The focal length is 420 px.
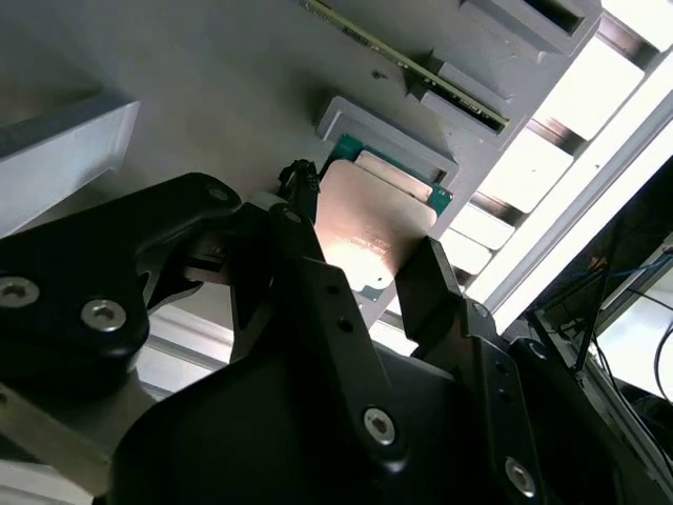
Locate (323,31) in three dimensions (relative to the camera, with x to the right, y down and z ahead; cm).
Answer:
(-0.4, -8.1, 15.3)

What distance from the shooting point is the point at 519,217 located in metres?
0.199

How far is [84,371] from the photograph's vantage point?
0.201 ft

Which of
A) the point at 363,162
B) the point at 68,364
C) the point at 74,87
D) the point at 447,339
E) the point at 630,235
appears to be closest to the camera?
the point at 68,364

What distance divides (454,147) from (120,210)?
132 mm

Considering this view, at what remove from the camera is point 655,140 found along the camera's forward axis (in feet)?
0.582

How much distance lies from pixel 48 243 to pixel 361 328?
0.059 metres

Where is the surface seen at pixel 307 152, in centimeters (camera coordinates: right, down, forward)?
(-1.2, -4.1, 17.6)

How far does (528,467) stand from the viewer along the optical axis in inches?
2.82

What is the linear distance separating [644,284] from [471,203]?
1.134m

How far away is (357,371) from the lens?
0.072 m

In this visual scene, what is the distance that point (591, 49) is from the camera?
0.161 metres

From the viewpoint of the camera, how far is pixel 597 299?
0.983m

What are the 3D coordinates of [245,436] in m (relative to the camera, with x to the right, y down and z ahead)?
(-0.013, 0.028, 0.062)

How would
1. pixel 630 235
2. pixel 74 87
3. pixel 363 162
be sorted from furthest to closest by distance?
pixel 630 235
pixel 74 87
pixel 363 162

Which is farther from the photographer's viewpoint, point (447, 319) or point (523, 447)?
point (447, 319)

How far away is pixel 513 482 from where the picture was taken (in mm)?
66

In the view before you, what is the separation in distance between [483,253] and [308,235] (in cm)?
12.6

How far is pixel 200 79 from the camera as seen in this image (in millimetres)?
162

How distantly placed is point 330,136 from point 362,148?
0.93 inches

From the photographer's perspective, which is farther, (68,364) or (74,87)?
(74,87)

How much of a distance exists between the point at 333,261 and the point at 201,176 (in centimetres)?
6.1

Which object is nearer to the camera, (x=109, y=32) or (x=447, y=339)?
(x=447, y=339)
